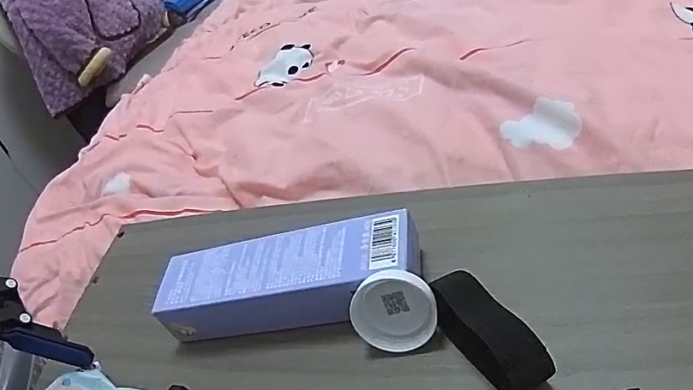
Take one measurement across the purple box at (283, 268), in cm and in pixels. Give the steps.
Physical span: about 5.2 cm
Opposite edges: (277, 234), (295, 329)
Span in pixels = sqrt((295 - 277)^2 + (329 - 234)^2) = 97 px
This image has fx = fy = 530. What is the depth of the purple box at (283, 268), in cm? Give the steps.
Distance from the camera = focal length * physical span / span in pixels = 530 * 5.2 / 97 = 28.4 cm
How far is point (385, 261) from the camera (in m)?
0.248
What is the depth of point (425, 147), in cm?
48.5
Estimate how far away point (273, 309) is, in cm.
26.5
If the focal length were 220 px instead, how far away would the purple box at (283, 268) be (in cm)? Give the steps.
Distance from the camera = focal length * physical span / span in pixels = 220 * 5.2 / 97 = 11.8 cm
